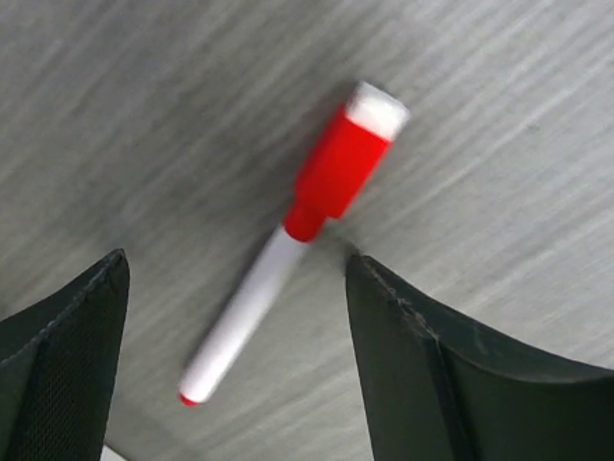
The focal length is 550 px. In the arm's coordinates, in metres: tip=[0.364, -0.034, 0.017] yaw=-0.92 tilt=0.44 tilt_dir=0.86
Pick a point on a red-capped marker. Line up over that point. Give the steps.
Red-capped marker: pixel (360, 133)
Where the gripper would land: (244, 255)
Offset right in the picture: about 0.027 m
Offset up in the picture: about 0.041 m
Picture right, in the arm's axes = (cos(yaw), sin(yaw)) = (cos(-0.92), sin(-0.92)) = (0.606, -0.796)
Picture up, in the arm's axes = (-sin(yaw), cos(yaw)) = (0.796, 0.606)
Move = offset right * picture right + offset up * picture up = 0.027 * (0.606, -0.796) + 0.041 * (0.796, 0.606) = (0.049, 0.003) m
New position = tip + move = (0.364, -0.034) + (0.049, 0.003) = (0.413, -0.031) m
Length of the move = sqrt(0.049^2 + 0.003^2) = 0.049 m
Lined up to begin with (within 0.02 m)? 0.049 >= 0.02, so no
